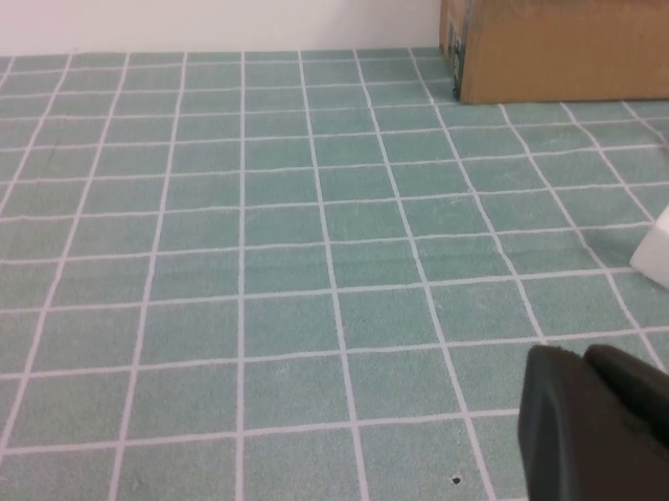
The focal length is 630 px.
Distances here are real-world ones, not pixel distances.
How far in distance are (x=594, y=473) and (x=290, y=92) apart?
0.486 m

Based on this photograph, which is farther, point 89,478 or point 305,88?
point 305,88

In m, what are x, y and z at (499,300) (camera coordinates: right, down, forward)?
(0.089, 0.019, 0.338)

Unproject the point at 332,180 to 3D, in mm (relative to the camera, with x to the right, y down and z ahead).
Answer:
(1, -57, 426)

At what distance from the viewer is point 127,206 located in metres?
0.407

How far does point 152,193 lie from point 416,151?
184 millimetres

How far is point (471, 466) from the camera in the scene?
0.870 feet

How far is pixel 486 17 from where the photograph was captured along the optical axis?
45.3cm

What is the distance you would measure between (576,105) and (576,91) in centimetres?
1.2

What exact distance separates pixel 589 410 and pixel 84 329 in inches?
11.45

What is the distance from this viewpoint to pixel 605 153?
443 millimetres

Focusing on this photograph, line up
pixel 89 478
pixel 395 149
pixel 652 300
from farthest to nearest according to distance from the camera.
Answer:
pixel 395 149, pixel 652 300, pixel 89 478

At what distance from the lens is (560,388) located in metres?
0.093

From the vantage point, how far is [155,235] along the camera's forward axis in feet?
1.260

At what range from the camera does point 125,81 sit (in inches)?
21.28

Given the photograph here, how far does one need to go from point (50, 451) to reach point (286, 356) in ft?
0.363

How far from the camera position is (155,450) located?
274 millimetres

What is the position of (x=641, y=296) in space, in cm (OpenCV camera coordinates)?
(16.4, 1.7, 33.8)

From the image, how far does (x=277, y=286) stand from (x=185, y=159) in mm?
151

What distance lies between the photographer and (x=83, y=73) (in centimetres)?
55.4

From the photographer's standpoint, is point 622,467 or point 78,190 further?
point 78,190

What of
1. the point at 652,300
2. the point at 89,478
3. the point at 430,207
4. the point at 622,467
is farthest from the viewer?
the point at 430,207

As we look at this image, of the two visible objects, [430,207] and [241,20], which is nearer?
[430,207]
